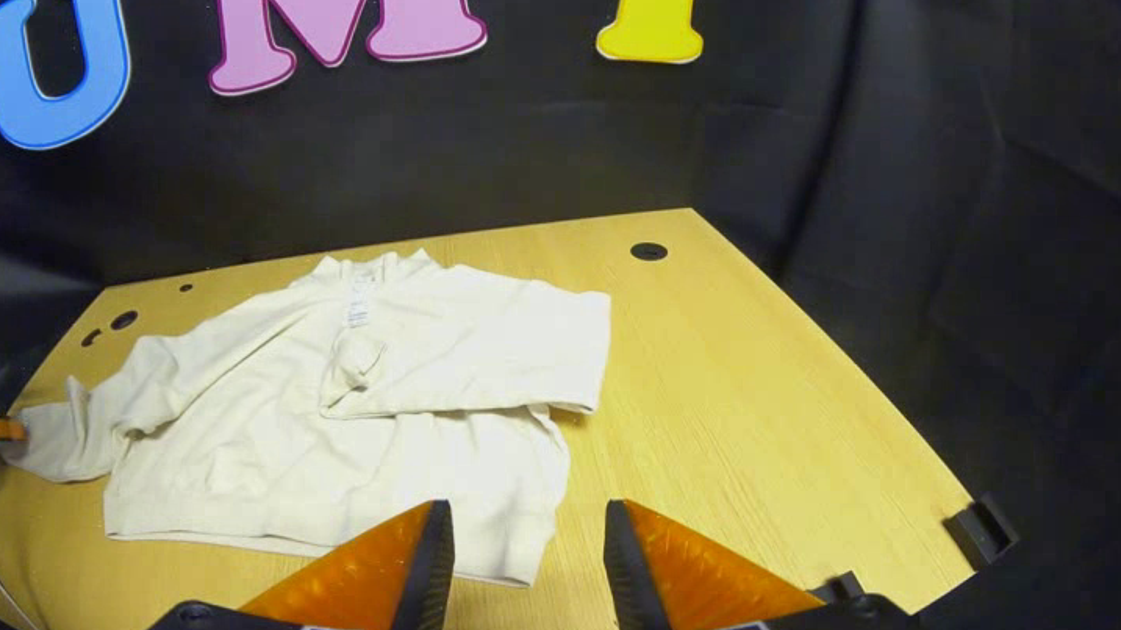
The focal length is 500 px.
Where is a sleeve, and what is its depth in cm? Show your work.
Location: (501, 346)
Edges: (338, 343), (609, 338)
Span in the image = √((609 − 338)² + (343 − 338)²) = 271 px
Actual span ≈ 30.5 cm
Depth = focal length × actual span / span in the image = 500 × 30.5 / 271 = 56.3 cm
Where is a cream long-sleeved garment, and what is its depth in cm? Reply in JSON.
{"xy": [349, 400], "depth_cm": 49.2}
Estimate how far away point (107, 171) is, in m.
0.549
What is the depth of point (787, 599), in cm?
7.9
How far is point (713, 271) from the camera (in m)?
0.670
